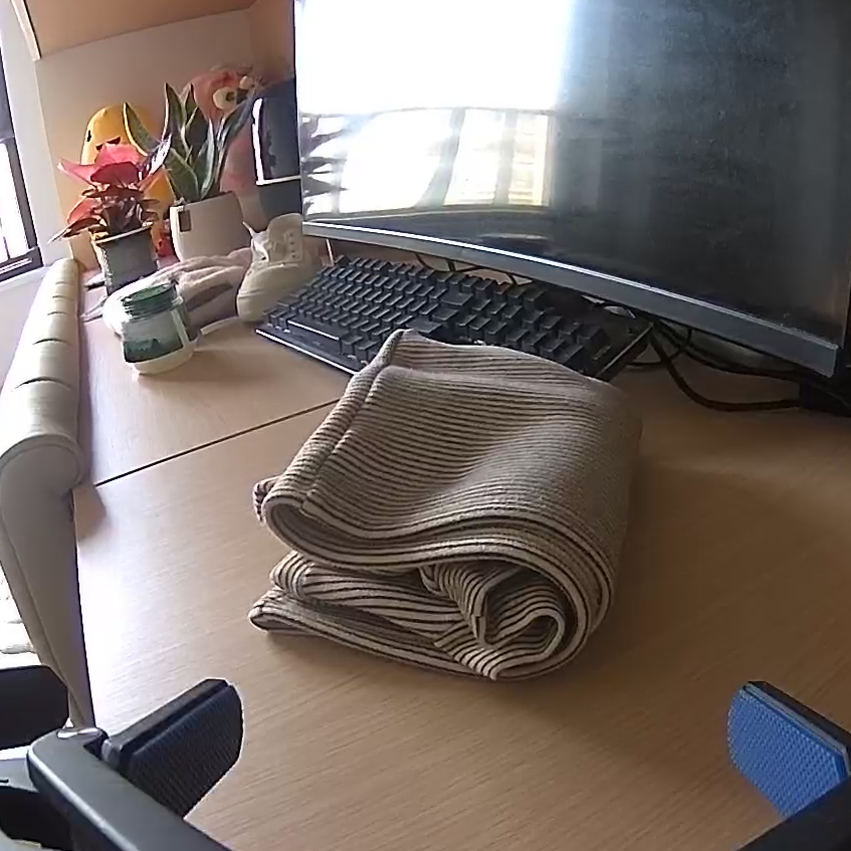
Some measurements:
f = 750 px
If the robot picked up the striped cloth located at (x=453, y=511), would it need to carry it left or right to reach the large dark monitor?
right
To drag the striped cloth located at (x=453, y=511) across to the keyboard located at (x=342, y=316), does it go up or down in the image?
up
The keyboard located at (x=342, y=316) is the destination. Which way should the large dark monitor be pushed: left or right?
left
